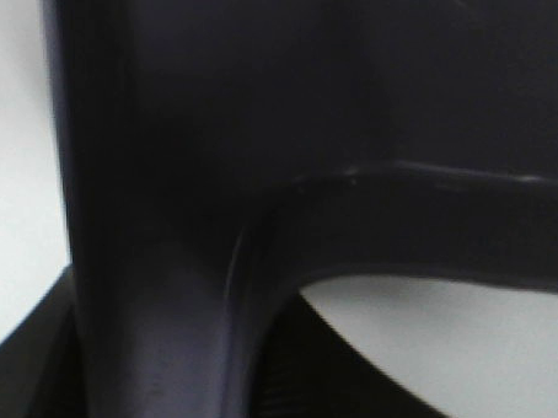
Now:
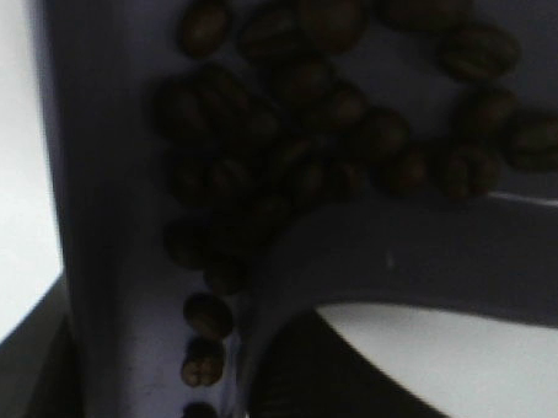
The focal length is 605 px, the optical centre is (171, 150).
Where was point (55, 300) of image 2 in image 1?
on the gripper
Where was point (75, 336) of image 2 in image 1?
on the gripper
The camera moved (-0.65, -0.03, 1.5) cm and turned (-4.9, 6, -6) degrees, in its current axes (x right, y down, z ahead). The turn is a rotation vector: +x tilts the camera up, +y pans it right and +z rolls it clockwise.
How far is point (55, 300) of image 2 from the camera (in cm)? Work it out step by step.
Match in image 1: it moves with the camera, so can't triangulate
Estimated depth ≈ 10.0 cm
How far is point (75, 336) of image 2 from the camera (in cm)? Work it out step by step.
Match in image 1: it moves with the camera, so can't triangulate
Estimated depth ≈ 9.5 cm
